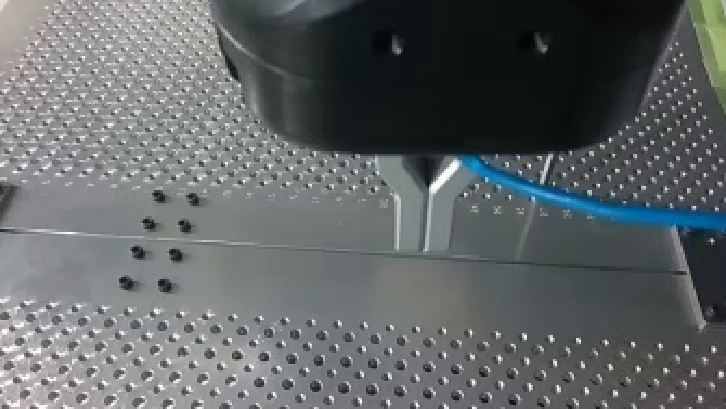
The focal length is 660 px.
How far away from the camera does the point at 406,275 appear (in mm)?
530

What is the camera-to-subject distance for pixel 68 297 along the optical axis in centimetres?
51.5

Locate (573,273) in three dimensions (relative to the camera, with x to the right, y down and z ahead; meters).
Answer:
(0.170, 0.056, 0.532)

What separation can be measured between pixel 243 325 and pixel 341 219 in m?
0.13

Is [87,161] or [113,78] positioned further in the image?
[113,78]

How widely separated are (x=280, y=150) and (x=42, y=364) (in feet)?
0.88

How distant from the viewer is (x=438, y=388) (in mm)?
467

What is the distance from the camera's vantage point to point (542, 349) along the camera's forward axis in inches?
19.22

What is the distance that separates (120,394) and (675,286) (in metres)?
0.43

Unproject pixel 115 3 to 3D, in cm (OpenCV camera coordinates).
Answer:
(-28.7, -23.4, 77.3)

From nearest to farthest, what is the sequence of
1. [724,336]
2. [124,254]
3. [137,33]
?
[724,336], [124,254], [137,33]

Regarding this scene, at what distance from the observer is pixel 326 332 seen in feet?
1.63

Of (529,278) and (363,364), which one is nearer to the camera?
(363,364)

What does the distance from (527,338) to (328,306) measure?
0.15m

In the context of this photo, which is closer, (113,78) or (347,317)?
(347,317)

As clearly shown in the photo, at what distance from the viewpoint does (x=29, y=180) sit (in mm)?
593

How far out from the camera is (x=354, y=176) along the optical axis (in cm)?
60.0

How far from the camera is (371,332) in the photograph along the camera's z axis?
0.50 m

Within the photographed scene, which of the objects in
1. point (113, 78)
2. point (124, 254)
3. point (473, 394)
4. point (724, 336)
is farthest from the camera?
point (113, 78)

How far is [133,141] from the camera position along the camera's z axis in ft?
2.05

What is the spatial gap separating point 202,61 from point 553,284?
430 mm

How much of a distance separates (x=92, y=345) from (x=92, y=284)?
0.06m

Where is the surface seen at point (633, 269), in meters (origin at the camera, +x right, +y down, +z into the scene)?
(0.221, 0.053, 0.535)
